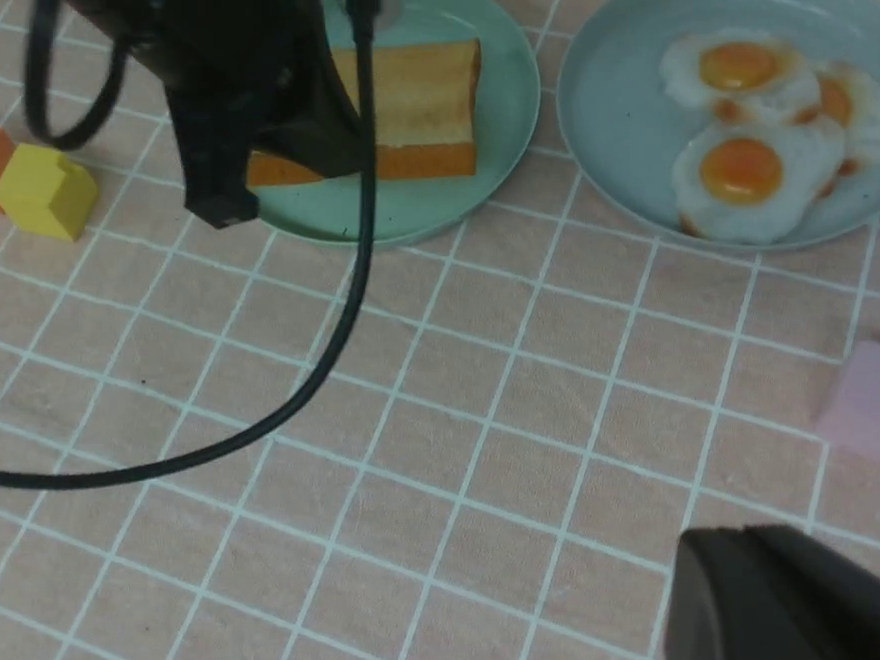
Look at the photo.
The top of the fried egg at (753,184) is 0.019 metres above the work surface.
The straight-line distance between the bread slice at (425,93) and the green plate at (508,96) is 0.067 metres.
